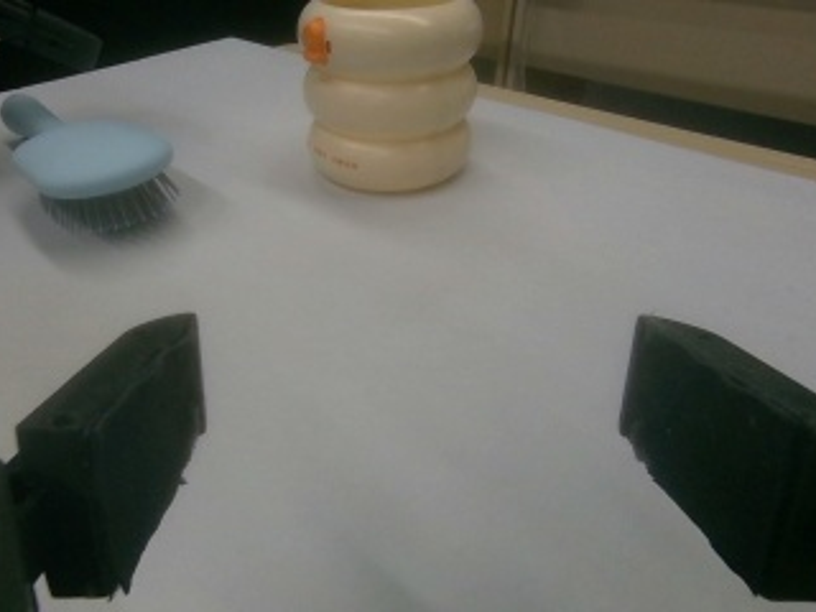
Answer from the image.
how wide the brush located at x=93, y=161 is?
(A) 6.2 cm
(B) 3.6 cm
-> A
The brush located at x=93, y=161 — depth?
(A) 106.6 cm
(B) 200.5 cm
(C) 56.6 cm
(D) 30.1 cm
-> D
